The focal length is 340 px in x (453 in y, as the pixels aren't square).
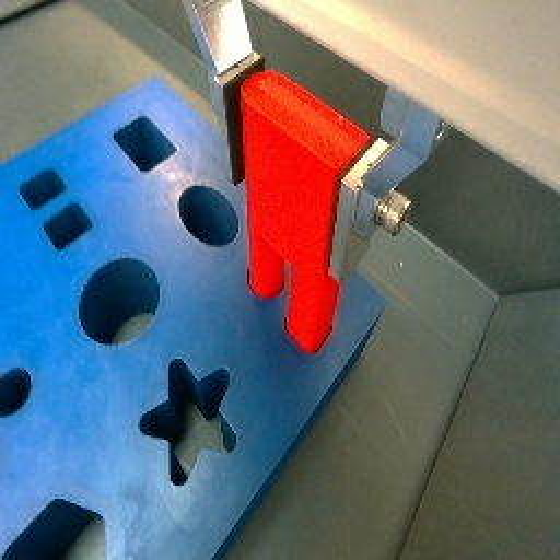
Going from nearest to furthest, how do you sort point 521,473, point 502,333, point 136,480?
point 136,480 → point 521,473 → point 502,333

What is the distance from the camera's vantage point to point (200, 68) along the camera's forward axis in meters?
0.378

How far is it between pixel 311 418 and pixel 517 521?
10.3 centimetres

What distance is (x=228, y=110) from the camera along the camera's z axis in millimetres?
133

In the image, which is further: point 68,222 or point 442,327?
point 442,327

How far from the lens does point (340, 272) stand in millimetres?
130

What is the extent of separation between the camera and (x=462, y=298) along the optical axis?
0.889ft

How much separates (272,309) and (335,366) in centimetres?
4.3

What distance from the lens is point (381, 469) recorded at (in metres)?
0.212

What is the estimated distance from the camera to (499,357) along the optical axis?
0.753ft

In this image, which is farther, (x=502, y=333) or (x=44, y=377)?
(x=502, y=333)

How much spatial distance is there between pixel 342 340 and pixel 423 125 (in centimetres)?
11.8

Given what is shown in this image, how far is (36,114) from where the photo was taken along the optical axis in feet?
1.070

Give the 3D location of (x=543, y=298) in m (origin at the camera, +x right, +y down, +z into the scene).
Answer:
(0.192, 0.010, 0.240)

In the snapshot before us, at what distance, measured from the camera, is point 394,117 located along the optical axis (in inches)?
3.81

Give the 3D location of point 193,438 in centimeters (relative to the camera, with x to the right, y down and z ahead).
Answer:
(-5.0, 7.4, 21.1)

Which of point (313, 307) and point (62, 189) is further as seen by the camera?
point (62, 189)

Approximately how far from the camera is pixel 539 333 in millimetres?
224

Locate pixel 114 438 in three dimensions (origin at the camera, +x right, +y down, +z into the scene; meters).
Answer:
(-0.075, 0.056, 0.160)

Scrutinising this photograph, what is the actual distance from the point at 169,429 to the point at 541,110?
0.627ft

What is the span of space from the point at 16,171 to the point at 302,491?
241 mm

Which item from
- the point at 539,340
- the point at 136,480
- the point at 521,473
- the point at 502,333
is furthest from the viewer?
the point at 502,333

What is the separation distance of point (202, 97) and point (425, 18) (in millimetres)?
327
